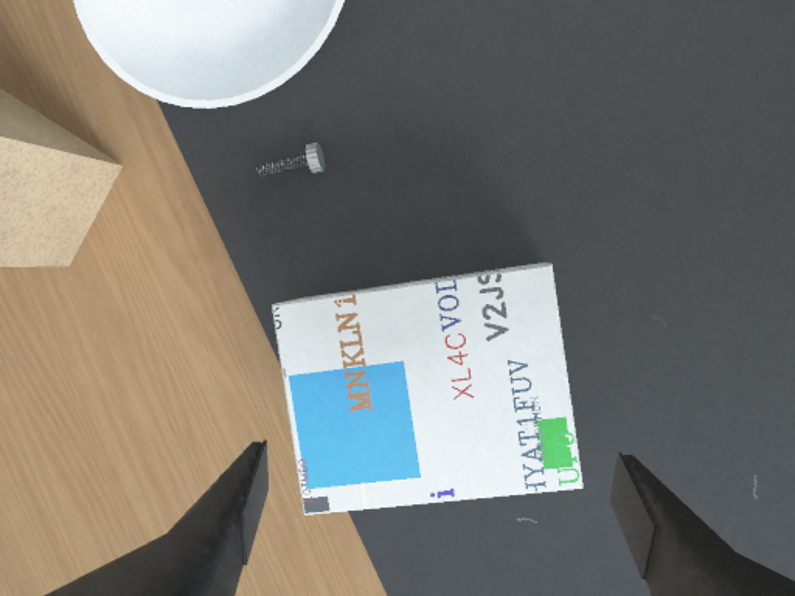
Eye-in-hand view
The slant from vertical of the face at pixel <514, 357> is 90°.
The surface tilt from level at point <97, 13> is 52°.
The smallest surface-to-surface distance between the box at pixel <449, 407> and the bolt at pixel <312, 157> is 5.0 cm.
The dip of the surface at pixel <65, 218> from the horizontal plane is 90°.
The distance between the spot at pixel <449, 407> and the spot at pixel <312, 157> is 11.4 cm.
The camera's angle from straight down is 9°.
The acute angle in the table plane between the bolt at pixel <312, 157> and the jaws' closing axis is 13°.
